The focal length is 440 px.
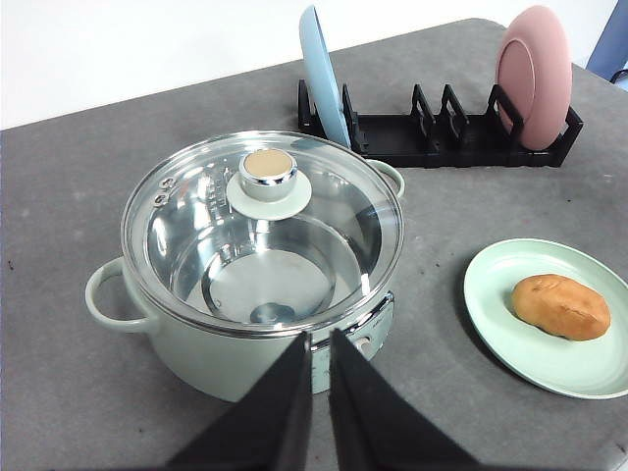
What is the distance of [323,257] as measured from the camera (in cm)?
49.7

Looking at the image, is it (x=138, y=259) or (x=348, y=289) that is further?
(x=348, y=289)

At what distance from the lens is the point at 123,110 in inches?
28.86

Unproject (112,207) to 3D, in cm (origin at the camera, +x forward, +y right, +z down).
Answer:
(58.4, -27.9, -3.6)

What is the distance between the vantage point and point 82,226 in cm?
55.9

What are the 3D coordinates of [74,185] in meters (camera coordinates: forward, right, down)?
(0.607, -0.342, -0.066)

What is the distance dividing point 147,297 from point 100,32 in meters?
0.514

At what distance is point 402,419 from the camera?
0.231 feet

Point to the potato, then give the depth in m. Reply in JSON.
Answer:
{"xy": [560, 305], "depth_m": 0.461}

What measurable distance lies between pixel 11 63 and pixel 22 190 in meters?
0.188

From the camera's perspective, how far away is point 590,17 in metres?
1.453

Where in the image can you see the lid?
(263, 230)

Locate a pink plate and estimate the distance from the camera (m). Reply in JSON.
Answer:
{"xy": [534, 78], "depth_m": 0.600}

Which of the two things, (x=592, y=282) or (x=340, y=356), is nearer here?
(x=340, y=356)

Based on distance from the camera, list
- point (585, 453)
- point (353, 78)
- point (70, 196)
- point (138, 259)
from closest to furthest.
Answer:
point (138, 259) < point (585, 453) < point (70, 196) < point (353, 78)

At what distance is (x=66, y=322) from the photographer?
468 mm

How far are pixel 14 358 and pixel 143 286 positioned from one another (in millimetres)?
212

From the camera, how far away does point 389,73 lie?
0.884m

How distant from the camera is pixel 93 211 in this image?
0.577 m

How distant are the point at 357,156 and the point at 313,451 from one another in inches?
11.12
